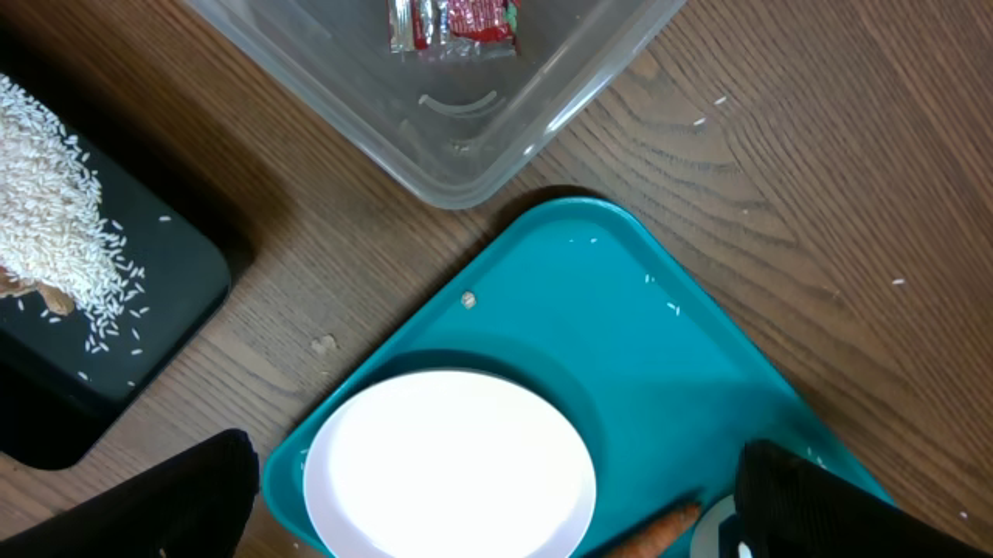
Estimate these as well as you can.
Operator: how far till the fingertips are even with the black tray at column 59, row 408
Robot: Only counting the approach direction, the black tray at column 59, row 408 is forward of the fingertip plane by 0.176 m.
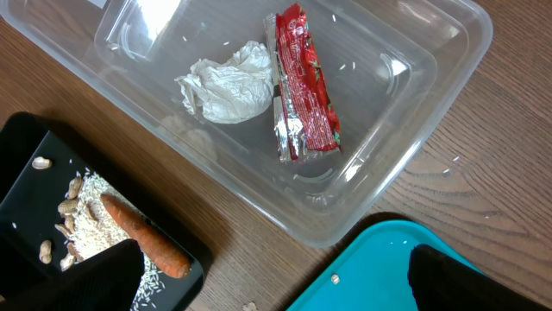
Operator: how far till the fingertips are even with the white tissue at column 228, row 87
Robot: Only counting the approach direction, the white tissue at column 228, row 87 is forward of the fingertip plane by 0.179 m.
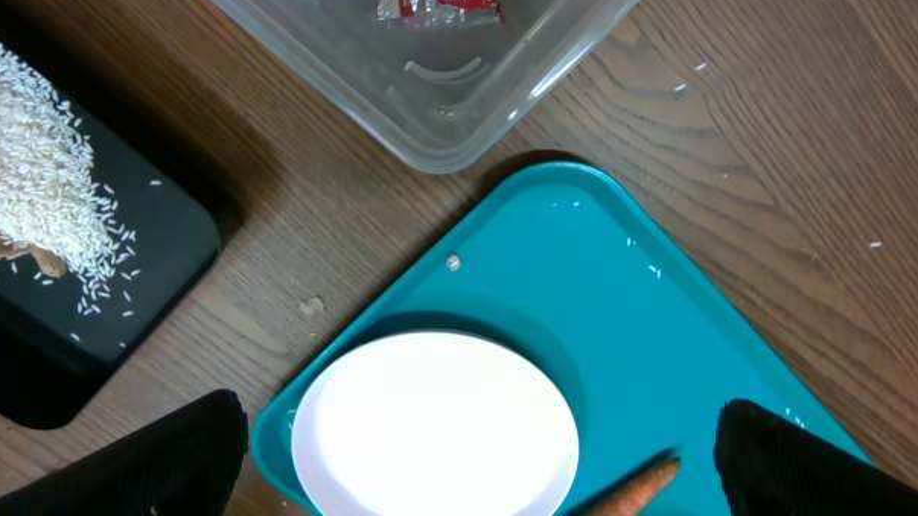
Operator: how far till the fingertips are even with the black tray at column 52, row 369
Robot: Only counting the approach direction, the black tray at column 52, row 369 is forward of the fingertip plane by 0.176 m.
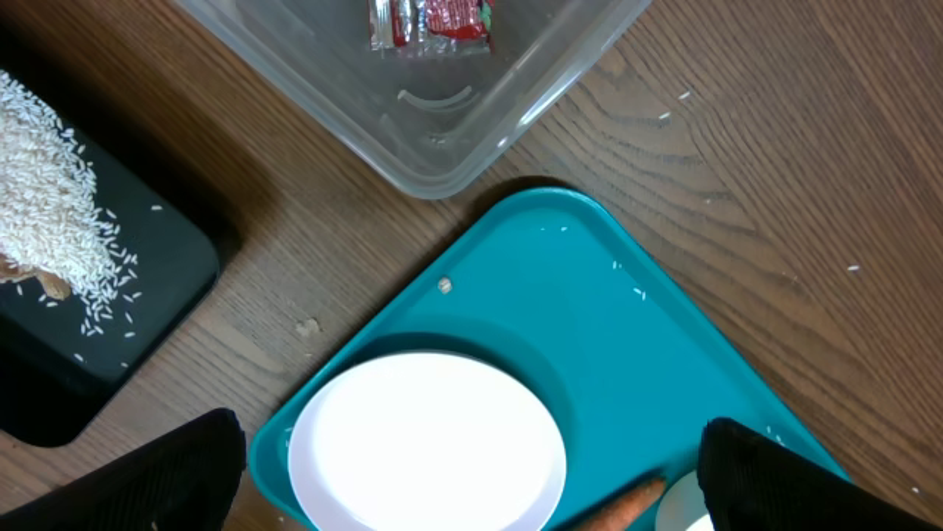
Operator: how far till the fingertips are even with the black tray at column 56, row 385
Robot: Only counting the approach direction, the black tray at column 56, row 385 is forward of the fingertip plane by 0.177 m.
